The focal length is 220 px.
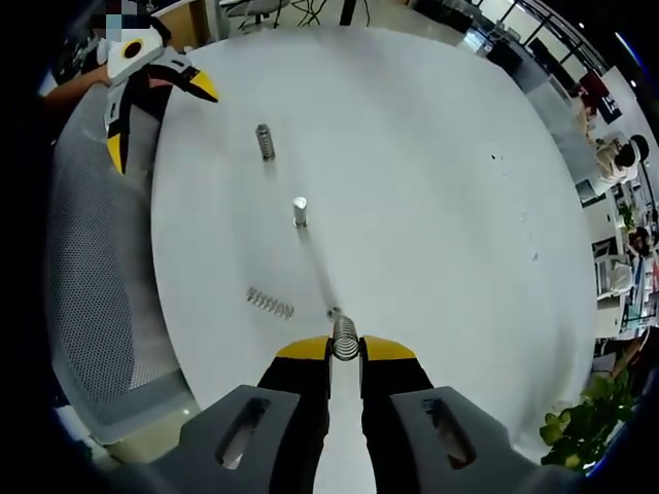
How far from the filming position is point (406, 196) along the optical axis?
269 mm

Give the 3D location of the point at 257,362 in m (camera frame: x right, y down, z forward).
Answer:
(-0.087, 0.130, 0.201)

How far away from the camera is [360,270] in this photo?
0.786 feet

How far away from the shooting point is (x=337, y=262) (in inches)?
9.35

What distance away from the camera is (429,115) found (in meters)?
0.316

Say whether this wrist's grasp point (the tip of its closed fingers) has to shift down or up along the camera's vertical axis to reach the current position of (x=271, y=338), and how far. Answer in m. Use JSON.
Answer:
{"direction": "down", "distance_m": 0.039}

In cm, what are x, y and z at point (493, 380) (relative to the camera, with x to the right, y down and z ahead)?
(25.4, 22.3, 23.4)

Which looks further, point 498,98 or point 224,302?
point 498,98

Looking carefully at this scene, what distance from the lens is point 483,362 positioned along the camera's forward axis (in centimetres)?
23.8

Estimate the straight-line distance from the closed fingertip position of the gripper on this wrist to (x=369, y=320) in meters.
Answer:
0.110

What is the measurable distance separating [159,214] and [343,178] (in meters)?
0.250

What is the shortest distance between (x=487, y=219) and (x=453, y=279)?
0.411ft

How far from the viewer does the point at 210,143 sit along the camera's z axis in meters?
0.245

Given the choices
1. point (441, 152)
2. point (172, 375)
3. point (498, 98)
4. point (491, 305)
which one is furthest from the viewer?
point (498, 98)

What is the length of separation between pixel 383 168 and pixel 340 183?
0.065 metres

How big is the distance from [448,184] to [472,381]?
0.299 metres

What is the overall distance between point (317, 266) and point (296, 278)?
0.088 feet

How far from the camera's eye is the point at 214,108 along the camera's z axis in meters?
0.258

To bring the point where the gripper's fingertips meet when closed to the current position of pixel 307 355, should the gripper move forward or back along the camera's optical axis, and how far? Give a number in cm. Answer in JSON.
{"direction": "back", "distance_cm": 3.7}

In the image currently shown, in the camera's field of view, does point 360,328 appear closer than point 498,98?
Yes

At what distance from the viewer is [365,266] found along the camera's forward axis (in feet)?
0.791

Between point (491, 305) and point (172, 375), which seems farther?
point (491, 305)

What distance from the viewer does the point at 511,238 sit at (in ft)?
0.955

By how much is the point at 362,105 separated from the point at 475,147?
0.726 ft

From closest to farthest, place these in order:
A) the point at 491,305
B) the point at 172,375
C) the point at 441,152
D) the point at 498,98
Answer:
1. the point at 172,375
2. the point at 491,305
3. the point at 441,152
4. the point at 498,98

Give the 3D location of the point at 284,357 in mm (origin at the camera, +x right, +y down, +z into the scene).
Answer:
(-23, 50, 84)

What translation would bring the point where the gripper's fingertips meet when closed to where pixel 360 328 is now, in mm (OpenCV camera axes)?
(21, 31, 100)
